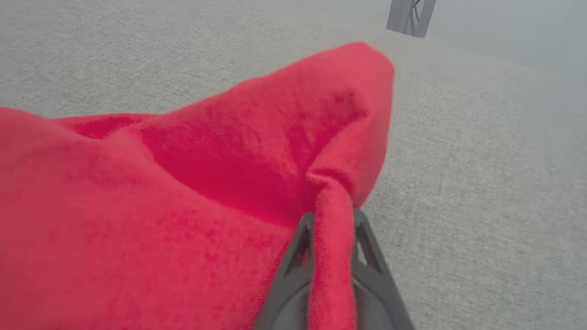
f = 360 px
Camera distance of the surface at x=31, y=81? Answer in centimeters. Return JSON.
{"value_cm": 23.3}
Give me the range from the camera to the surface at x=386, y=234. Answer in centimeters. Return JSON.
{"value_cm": 16.1}
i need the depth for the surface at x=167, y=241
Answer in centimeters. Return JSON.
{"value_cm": 13.4}
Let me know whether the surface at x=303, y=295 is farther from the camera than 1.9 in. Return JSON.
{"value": true}
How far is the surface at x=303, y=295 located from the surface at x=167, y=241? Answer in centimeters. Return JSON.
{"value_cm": 7.8}
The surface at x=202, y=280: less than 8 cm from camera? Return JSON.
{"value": false}
